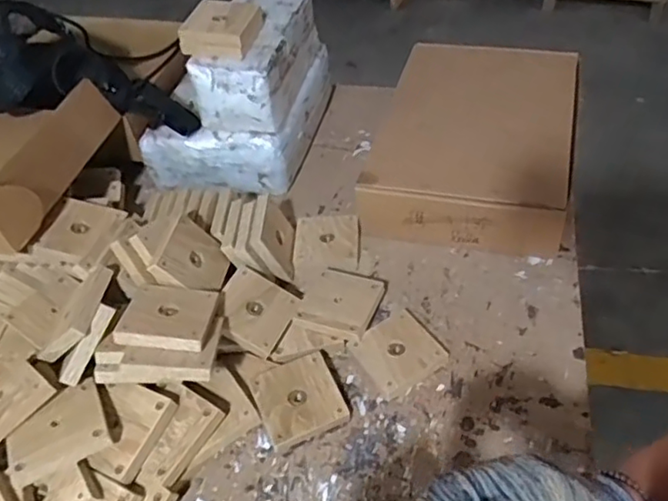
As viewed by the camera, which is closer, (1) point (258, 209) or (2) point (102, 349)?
(2) point (102, 349)

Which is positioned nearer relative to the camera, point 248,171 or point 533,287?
point 533,287

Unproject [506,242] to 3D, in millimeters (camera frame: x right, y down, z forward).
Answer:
(220, -11, 742)

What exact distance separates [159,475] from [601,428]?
1.24 metres

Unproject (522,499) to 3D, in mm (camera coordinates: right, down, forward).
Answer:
(94, 123, 290)

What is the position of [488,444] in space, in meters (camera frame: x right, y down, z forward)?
(0.152, 0.191, 0.577)

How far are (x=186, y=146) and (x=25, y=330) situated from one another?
313 millimetres

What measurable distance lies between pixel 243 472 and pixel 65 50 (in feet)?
2.15

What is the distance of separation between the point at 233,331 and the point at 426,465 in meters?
0.25

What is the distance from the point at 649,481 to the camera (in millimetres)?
338

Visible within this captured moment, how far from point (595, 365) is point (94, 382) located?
4.328ft

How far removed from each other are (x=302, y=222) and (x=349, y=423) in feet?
1.02

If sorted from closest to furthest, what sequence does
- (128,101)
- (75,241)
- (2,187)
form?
(2,187)
(75,241)
(128,101)

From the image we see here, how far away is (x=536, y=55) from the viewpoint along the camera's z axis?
93.2 cm

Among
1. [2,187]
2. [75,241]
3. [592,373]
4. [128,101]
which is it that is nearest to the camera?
[2,187]

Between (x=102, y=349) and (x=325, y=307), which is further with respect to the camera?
(x=325, y=307)

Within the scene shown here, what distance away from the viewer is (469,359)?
0.65 metres

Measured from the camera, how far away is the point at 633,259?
5.961ft

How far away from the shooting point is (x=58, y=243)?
703 millimetres

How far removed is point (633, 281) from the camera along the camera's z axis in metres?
1.75

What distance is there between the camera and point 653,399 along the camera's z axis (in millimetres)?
1487

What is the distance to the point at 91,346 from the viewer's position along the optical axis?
24.09 inches

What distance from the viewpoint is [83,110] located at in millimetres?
777
